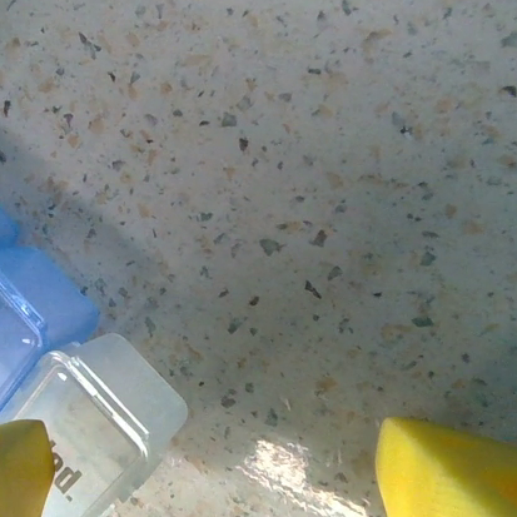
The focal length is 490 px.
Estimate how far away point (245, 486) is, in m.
0.106
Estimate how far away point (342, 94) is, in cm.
9.1
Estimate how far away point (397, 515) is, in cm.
8.5
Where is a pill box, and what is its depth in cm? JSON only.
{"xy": [112, 413], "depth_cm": 9.4}
